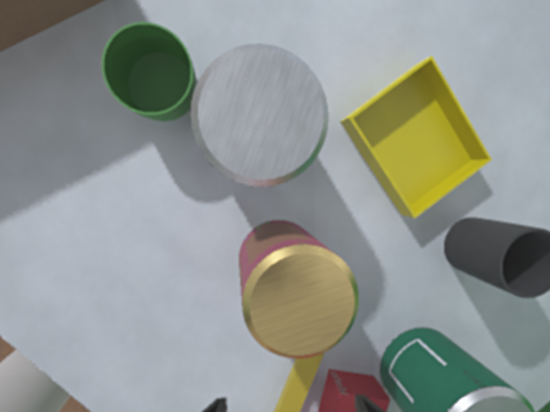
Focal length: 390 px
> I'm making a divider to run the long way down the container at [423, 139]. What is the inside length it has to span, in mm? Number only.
92
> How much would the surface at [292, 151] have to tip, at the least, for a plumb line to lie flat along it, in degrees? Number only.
90
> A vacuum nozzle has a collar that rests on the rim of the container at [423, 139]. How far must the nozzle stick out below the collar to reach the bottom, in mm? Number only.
24
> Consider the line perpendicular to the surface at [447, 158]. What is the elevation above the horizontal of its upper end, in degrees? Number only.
90
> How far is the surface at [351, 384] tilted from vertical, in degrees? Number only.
0
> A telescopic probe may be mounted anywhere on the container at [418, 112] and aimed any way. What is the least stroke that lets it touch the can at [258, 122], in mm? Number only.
36
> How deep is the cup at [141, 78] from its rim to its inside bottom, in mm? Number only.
50
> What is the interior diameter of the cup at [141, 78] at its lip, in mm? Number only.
53
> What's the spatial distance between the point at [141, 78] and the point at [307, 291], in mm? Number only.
206
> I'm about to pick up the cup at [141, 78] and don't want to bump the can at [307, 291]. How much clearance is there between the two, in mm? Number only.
101
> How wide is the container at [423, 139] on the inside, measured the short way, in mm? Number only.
75
